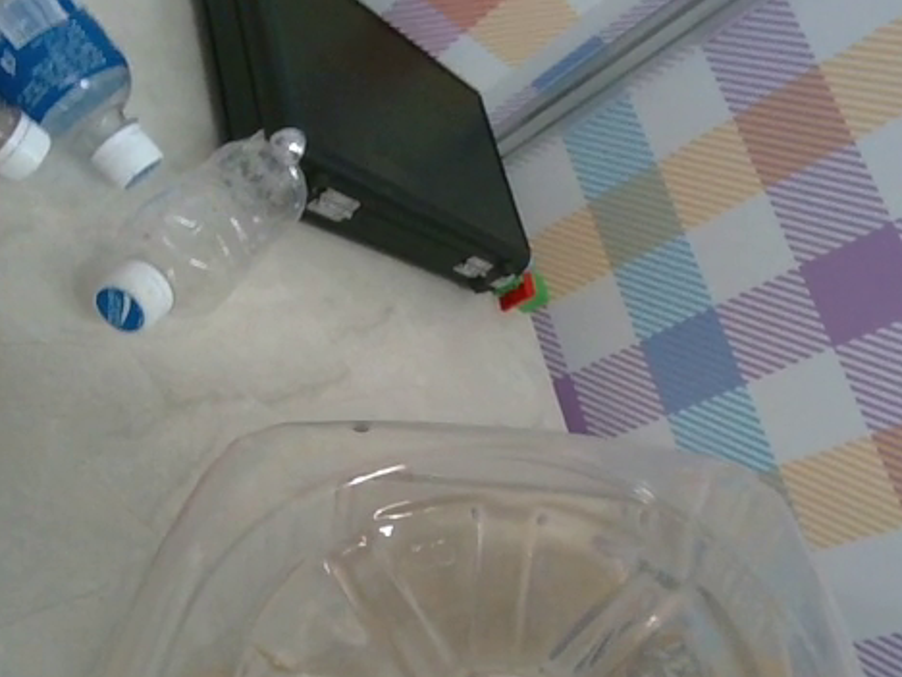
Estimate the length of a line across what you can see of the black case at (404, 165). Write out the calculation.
Actual size ≈ 32.2 cm
Opposite edges: (198, 7), (529, 260)
Size in pixels = √((529 - 198)² + (260 - 7)²) = 417 px
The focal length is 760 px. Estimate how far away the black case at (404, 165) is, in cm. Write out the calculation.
Depth = focal length · actual size / size in pixels = 760 · 32.2 / 417 = 58.7 cm
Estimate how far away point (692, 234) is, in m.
0.801
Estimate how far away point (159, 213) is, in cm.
37.8
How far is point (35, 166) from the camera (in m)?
0.354
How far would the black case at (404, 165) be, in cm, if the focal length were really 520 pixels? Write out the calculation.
Depth = focal length · actual size / size in pixels = 520 · 32.2 / 417 = 40.2 cm
